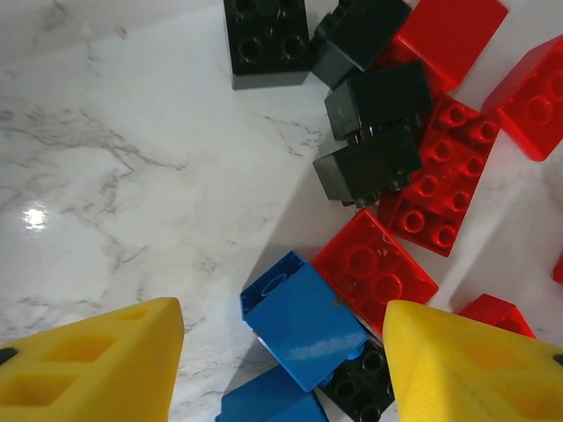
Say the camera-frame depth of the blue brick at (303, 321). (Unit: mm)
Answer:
126 mm
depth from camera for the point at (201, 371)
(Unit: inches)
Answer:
6.0 in
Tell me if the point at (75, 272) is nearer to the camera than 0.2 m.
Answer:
Yes
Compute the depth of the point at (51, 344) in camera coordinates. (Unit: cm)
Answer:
6.7 cm
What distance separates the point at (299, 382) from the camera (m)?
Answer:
0.126 m
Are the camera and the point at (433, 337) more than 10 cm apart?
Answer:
No
